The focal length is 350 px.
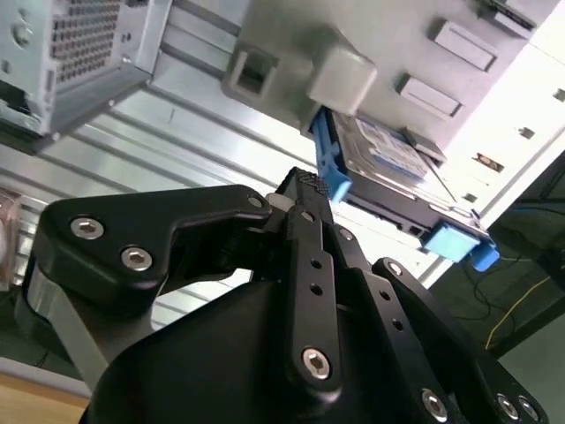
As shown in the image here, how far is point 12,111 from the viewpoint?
16.9 centimetres

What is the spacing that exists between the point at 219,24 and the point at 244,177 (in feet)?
0.479

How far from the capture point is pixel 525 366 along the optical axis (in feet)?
5.279

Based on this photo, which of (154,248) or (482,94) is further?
(482,94)

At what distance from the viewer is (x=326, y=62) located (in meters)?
0.172

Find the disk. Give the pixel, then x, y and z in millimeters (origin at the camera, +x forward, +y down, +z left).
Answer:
(388, 154), at (248, -40, -77)

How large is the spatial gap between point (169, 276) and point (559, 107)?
0.383 meters

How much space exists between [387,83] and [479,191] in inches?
6.38

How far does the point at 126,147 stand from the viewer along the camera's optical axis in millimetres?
360

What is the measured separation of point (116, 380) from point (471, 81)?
1.124 ft

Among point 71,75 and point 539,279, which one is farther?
point 539,279

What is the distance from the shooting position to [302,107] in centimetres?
32.2

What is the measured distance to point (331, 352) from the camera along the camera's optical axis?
2.64 inches

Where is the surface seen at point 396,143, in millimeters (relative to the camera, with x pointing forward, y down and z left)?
(289, -55, -96)

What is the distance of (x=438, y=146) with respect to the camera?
1.102 feet

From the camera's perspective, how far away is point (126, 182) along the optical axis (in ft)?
1.254

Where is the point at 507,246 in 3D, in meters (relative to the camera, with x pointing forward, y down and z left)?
(1.347, 0.142, -0.879)

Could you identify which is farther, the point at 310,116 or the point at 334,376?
the point at 310,116
